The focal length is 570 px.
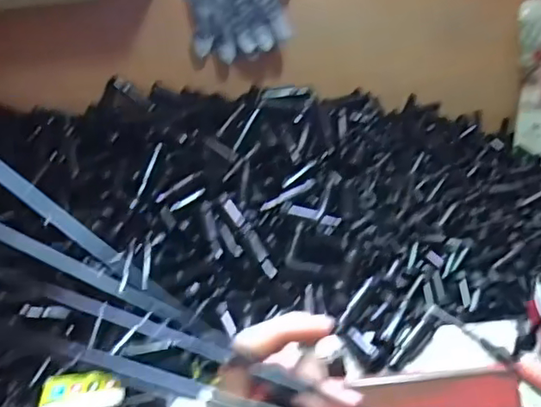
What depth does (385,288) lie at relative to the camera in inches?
23.80

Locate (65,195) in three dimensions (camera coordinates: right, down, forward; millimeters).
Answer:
(-246, -10, 691)

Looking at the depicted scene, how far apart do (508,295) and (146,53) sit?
0.547 m

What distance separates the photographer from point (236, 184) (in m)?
0.671

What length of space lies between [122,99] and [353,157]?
0.325 metres

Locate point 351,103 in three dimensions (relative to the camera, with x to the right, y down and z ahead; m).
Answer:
(0.110, -0.135, 0.765)

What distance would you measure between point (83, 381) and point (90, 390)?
0.011 m

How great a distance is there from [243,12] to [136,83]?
184 millimetres

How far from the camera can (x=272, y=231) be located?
62.6 centimetres

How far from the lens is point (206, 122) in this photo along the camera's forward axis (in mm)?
723

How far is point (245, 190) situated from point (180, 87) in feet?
0.713

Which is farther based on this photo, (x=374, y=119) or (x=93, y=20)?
(x=93, y=20)

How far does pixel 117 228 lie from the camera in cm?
63.6

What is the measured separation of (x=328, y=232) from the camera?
0.620 metres

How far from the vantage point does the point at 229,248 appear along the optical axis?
2.039ft

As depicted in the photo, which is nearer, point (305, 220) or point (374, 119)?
point (305, 220)

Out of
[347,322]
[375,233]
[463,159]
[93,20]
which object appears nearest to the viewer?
[347,322]

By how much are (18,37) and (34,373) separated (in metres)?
0.515

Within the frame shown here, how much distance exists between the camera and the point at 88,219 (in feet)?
2.159

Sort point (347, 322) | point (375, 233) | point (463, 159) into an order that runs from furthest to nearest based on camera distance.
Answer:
point (463, 159)
point (375, 233)
point (347, 322)

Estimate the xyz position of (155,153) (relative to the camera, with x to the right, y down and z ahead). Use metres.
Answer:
(-0.136, -0.059, 0.676)

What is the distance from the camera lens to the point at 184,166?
0.672 metres
